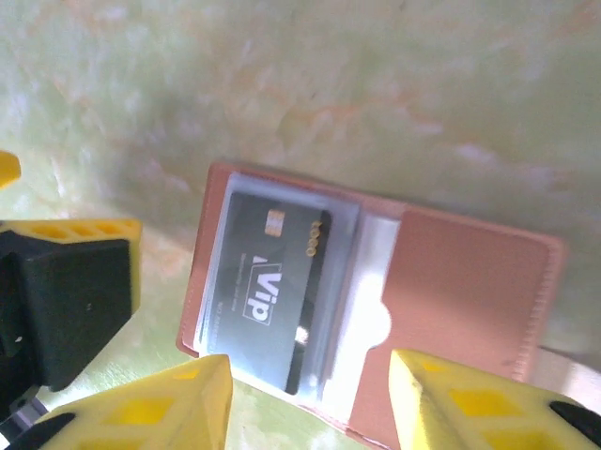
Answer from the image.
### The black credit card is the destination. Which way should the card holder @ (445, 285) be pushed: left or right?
left

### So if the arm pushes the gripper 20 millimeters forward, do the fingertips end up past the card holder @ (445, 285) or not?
No

